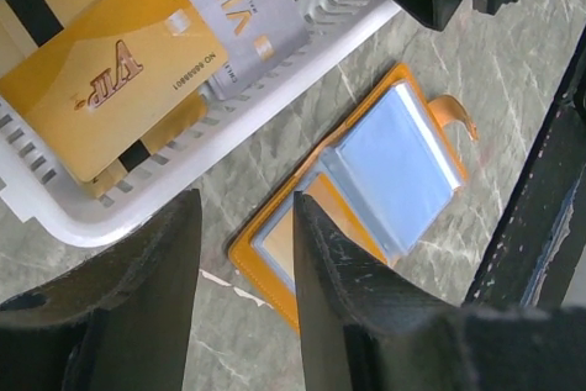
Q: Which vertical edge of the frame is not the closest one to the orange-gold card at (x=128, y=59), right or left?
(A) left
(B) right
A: B
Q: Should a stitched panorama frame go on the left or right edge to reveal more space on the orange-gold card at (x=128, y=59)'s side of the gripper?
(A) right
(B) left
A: B
